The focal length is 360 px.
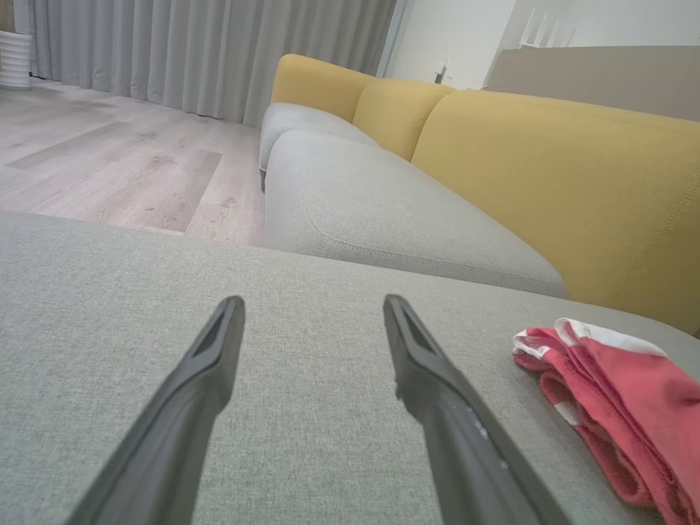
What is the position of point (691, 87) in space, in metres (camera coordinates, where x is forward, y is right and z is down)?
(0.954, 0.858, -0.440)

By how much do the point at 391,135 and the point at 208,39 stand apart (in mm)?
2207

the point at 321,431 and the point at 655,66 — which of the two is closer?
the point at 321,431

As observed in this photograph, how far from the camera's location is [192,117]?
307.5 centimetres

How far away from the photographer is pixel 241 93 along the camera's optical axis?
10.844 feet

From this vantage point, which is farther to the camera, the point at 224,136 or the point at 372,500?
the point at 224,136

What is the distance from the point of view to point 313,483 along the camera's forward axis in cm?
16.6

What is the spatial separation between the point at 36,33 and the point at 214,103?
5.077ft

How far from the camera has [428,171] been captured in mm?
1512

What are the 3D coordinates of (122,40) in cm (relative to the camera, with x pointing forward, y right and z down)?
(289.6, -195.6, -193.1)

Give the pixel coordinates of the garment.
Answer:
(632, 408)

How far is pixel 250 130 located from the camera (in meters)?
3.176

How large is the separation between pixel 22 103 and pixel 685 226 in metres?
3.096

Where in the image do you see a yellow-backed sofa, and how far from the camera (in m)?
(537, 168), 0.964 m

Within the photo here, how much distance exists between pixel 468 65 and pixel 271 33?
79.58 inches

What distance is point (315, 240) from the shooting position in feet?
1.969

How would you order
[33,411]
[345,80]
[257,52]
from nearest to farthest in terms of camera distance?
[33,411] < [345,80] < [257,52]

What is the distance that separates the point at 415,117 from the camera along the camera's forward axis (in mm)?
1716

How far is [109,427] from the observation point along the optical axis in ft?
0.510
